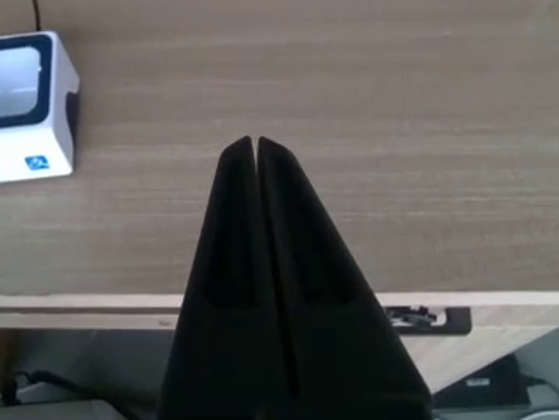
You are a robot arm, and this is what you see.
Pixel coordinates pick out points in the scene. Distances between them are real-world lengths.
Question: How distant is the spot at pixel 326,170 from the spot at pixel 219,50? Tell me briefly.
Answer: I get 170mm.

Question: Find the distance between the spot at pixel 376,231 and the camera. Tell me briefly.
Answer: Its depth is about 421mm.

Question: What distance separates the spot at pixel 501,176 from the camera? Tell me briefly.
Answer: The spot at pixel 501,176 sits about 452mm away.

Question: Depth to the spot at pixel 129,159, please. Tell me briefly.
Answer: Somewhere near 438mm.

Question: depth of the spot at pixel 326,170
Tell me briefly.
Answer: That's 443mm.

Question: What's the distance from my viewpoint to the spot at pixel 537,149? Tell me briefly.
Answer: Somewhere near 468mm.

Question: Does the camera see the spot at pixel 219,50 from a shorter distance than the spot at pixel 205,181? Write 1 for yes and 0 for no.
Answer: 0

